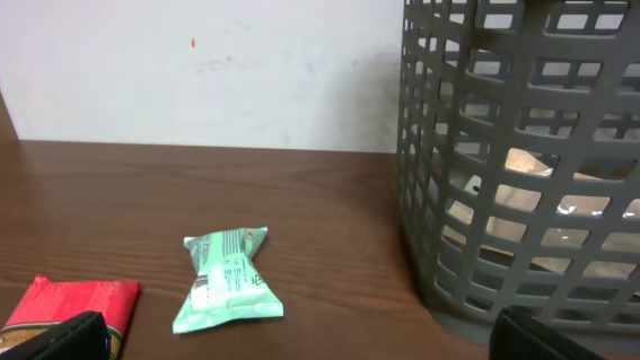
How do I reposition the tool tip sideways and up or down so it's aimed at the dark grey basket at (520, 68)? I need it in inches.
4.5 right, 2.1 up
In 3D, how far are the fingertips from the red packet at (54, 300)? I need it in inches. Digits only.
11.0
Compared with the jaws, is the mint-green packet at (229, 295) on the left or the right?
left
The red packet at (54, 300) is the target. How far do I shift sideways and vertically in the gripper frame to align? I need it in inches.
7.3 left, 5.1 down
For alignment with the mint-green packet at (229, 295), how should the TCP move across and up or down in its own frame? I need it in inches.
1.6 left, 4.9 down
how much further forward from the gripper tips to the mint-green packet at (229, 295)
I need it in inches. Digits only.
6.4
